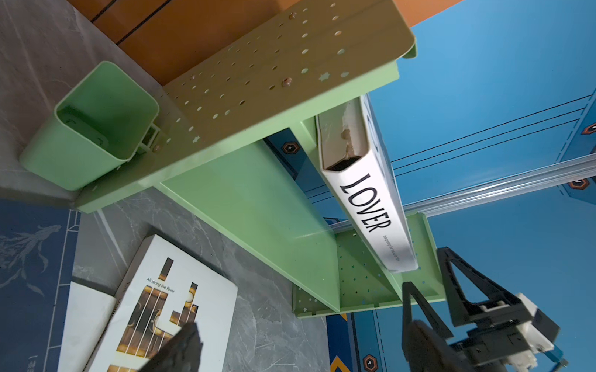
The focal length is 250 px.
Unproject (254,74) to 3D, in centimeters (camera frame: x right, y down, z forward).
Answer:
(-4.1, -9.9, 24.0)

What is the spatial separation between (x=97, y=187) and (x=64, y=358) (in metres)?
0.156

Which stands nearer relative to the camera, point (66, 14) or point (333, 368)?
point (66, 14)

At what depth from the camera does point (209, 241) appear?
1.450 ft

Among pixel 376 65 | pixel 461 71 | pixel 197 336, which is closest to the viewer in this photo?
pixel 197 336

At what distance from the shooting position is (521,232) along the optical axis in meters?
0.696

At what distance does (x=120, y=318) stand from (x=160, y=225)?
127 mm

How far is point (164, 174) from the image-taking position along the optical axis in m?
0.228

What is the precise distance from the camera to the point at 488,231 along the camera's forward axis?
73.7 centimetres

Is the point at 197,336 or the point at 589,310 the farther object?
the point at 589,310

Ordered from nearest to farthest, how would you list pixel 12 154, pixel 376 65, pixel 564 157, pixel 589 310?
pixel 376 65
pixel 12 154
pixel 589 310
pixel 564 157

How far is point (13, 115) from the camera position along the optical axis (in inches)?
10.23

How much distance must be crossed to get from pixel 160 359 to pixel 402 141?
62.9 cm

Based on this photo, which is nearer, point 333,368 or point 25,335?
point 25,335

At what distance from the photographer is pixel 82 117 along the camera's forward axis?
11.96 inches

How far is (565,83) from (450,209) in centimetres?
41.7

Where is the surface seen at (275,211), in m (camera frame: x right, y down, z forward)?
(-0.037, 0.040, 0.421)

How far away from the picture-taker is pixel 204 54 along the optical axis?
42.5cm

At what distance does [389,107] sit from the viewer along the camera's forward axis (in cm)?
52.3

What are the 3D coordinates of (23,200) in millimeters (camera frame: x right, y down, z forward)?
(-266, 14, 247)

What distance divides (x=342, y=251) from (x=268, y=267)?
20.1cm

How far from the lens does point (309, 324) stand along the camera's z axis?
67.1 cm

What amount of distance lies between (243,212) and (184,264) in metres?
0.112
